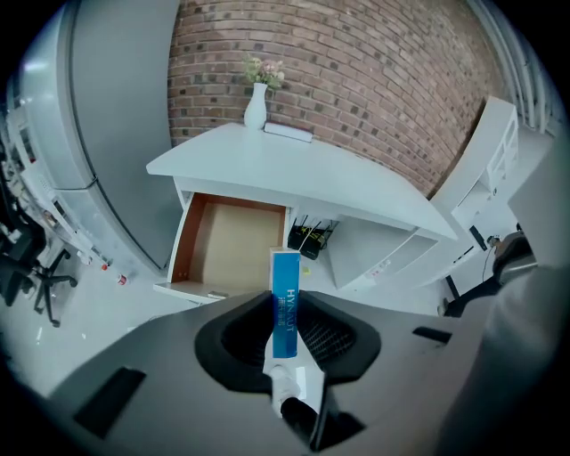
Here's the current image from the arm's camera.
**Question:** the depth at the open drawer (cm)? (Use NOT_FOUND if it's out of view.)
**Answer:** About 44.4 centimetres

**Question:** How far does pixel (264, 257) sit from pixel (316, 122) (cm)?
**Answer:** About 77.2 centimetres

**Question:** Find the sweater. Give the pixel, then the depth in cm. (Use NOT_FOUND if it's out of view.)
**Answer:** NOT_FOUND

